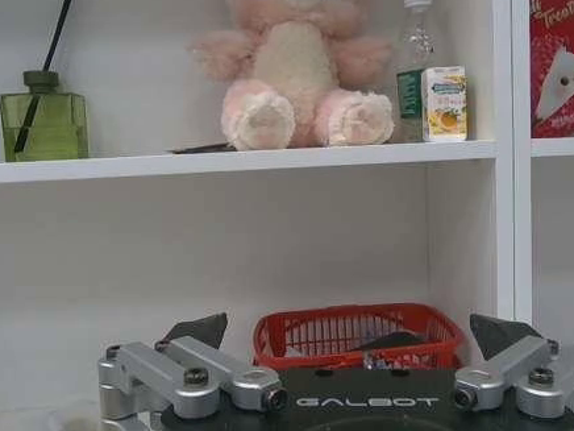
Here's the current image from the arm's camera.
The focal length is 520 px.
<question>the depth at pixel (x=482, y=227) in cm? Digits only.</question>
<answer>54.4</answer>
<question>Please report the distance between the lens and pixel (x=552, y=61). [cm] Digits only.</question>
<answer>65.2</answer>
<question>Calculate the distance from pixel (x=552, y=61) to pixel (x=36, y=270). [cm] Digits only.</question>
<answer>75.4</answer>
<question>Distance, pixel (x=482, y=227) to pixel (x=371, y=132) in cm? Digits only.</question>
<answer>15.8</answer>
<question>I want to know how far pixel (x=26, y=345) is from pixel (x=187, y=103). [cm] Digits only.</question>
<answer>40.6</answer>
